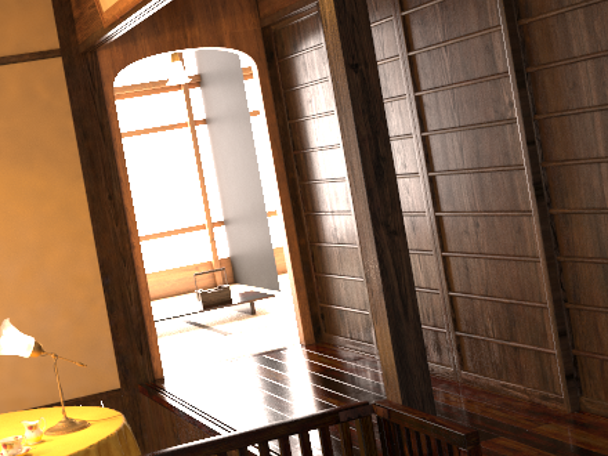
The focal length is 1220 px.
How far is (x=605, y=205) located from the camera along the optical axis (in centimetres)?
466

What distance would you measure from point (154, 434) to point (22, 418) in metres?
1.73

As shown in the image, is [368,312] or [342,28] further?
[368,312]

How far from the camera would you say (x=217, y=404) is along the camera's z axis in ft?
20.9

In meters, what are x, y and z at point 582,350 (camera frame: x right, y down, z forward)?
(1.11, 0.49, 5.00)

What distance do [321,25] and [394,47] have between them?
0.85m

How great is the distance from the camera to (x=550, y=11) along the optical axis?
15.5 feet

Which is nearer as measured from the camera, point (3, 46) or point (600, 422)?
point (600, 422)

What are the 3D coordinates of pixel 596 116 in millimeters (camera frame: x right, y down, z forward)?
(1079, -414, 4603)

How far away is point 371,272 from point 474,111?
1.87m

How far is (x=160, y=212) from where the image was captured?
15983 millimetres

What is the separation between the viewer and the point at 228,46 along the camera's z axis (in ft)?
24.6

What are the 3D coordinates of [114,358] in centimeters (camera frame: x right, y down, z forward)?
(-113, 78, 728)

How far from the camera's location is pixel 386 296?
11.9ft

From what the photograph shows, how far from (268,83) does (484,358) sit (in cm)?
264

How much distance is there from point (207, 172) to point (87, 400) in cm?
923

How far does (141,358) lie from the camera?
7328 millimetres

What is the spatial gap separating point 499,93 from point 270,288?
6024mm

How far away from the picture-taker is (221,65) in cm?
1106

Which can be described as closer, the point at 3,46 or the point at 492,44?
the point at 492,44

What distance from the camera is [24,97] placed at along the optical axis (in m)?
7.07

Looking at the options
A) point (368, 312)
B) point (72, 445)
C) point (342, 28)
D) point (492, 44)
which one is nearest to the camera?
point (342, 28)

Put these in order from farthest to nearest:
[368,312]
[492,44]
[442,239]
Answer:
[368,312] > [442,239] > [492,44]
